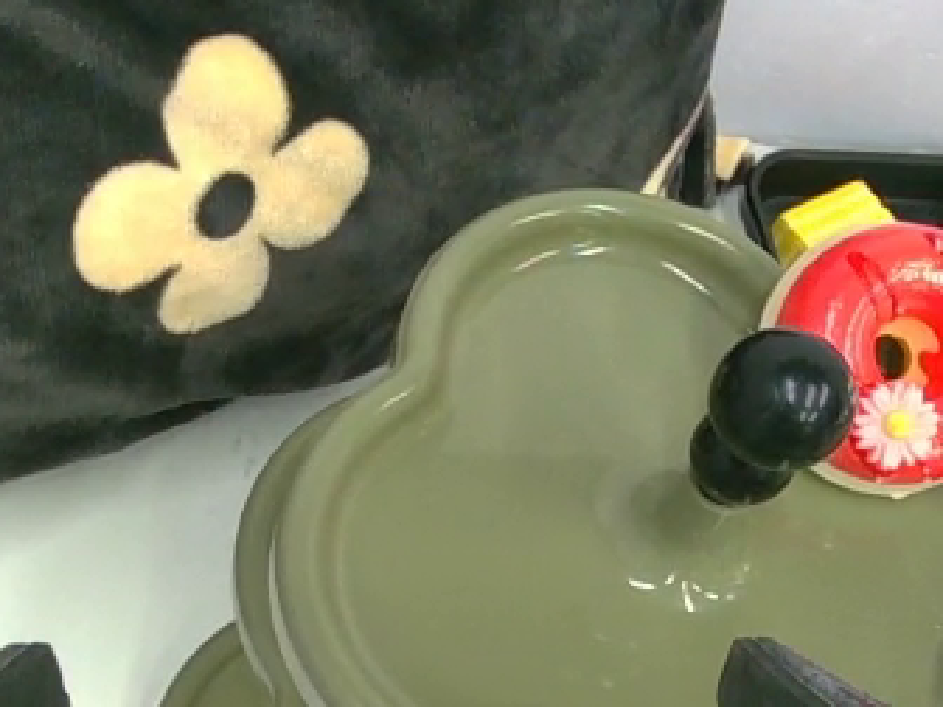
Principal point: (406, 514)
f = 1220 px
Question: Write the position of the red donut relative to the camera as x, y, z, in inches, using the axes x right, y up, z forward.
Answer: (4.8, 2.2, 11.8)

Question: What is the camera-relative position of the knob, in inches, with the axes x right, y up, z forward?
Answer: (2.8, 0.7, 9.5)

